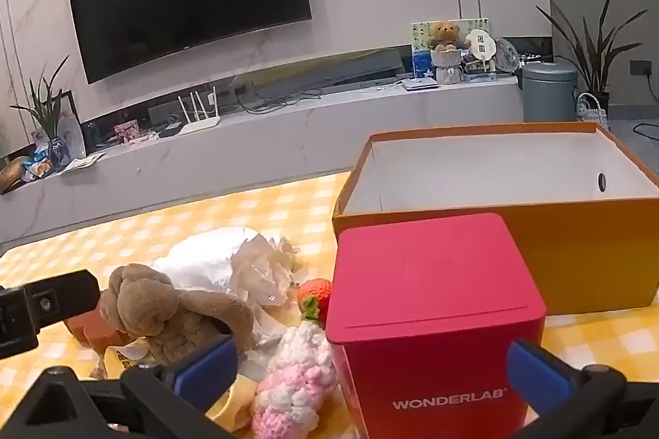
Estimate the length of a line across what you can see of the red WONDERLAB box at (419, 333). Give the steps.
Actual span ~ 11.3 cm
Edges: (328, 341), (544, 324)
Span in the image = sqrt((544 - 328)**2 + (341 - 324)**2) = 217 px
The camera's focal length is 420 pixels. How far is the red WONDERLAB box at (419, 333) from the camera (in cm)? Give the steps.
Distance from the camera = focal length * actual span / span in the image = 420 * 11.3 / 217 = 21.9 cm
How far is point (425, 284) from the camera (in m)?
0.240
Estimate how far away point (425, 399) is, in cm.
23.4
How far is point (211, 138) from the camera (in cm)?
176.0
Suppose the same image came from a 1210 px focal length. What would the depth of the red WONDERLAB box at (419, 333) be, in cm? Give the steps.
Distance from the camera = focal length * actual span / span in the image = 1210 * 11.3 / 217 = 63.0 cm
